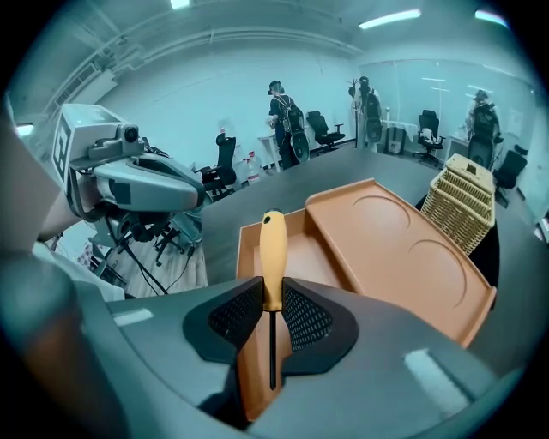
[request] I want to know how far the surface at (x=307, y=111) is from the camera. (in metres) Answer in JSON.
[reply] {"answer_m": 2.44}
[request] I want to know how far the screwdriver near (x=273, y=244) is from the camera. (in metres) Answer in JSON.
[reply] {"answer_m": 0.11}
[request] I want to know how far the surface at (x=331, y=144) is from the camera. (in metres) Answer in JSON.
[reply] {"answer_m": 2.62}
[request] I want to know how far the surface at (x=314, y=147) is from the camera. (in metres) Answer in JSON.
[reply] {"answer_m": 2.79}
[request] I want to know how far the orange box near (x=245, y=250) is from the camera. (in metres) Answer in JSON.
[reply] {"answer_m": 0.20}
